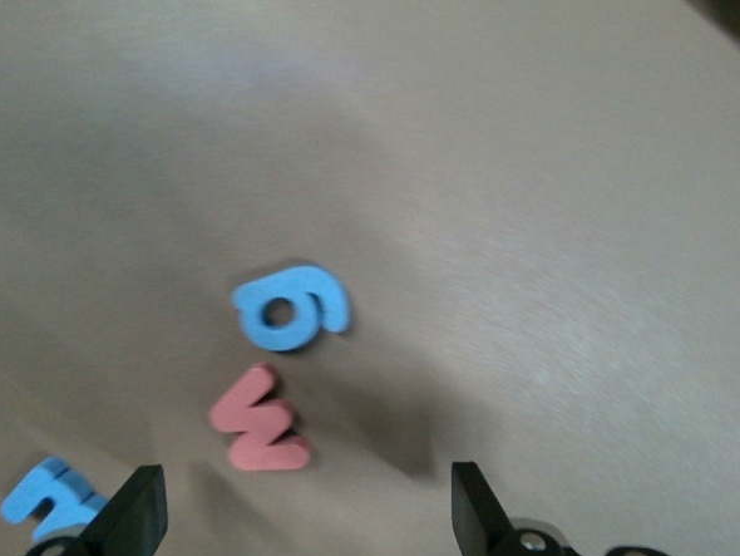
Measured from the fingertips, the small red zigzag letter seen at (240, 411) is 3.2 centimetres away.
